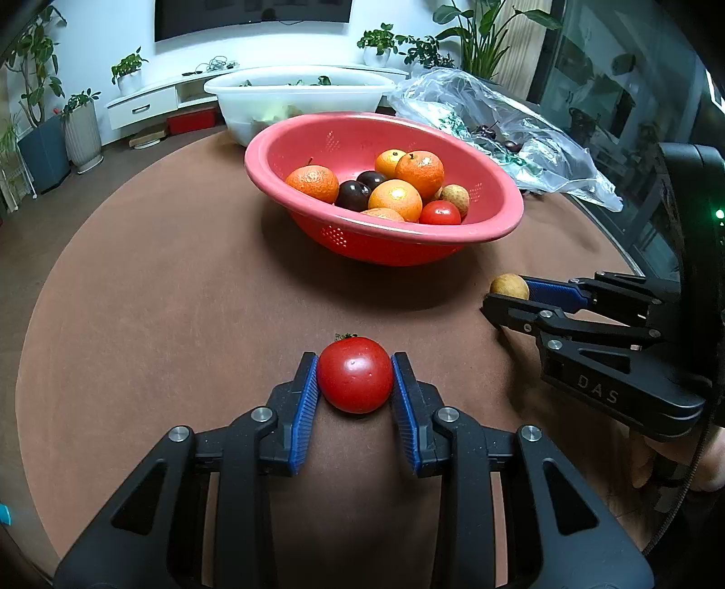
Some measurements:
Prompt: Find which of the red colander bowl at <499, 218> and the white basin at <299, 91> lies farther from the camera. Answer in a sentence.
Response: Ranking the red colander bowl at <499, 218> and the white basin at <299, 91> by depth, the farther comes out as the white basin.

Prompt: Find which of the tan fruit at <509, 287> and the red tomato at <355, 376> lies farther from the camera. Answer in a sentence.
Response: Ranking the tan fruit at <509, 287> and the red tomato at <355, 376> by depth, the farther comes out as the tan fruit.

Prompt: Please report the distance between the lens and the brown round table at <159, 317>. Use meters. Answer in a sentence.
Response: The brown round table at <159, 317> lies at roughly 0.136 m from the camera.

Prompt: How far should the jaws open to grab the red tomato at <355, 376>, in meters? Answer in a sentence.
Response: From the image, the width of the red tomato at <355, 376> is estimated at 0.031 m.

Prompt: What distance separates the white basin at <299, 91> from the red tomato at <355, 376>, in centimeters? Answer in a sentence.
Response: Taking depth into account, the white basin at <299, 91> and the red tomato at <355, 376> are 23.0 cm apart.

